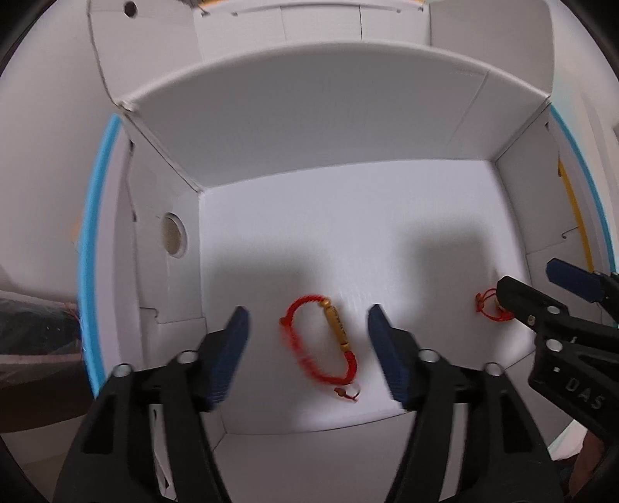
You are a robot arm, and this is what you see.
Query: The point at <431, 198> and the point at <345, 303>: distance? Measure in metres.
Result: roughly 0.123 m
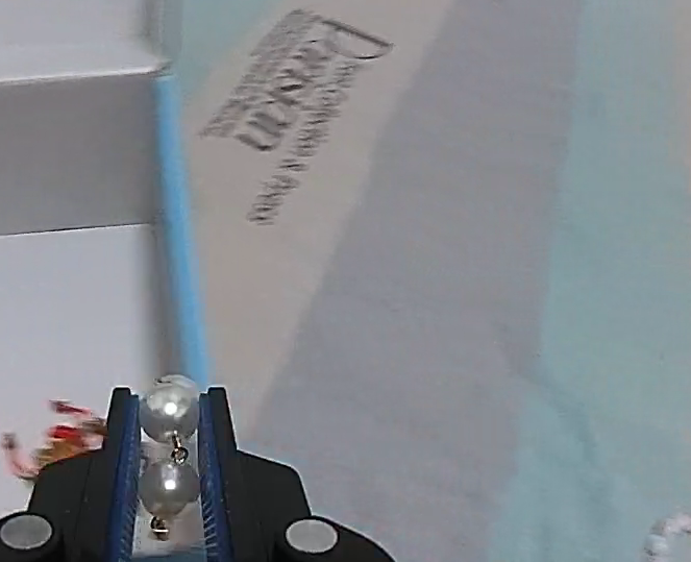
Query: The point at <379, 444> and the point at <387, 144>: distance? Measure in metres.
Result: roughly 0.236 m
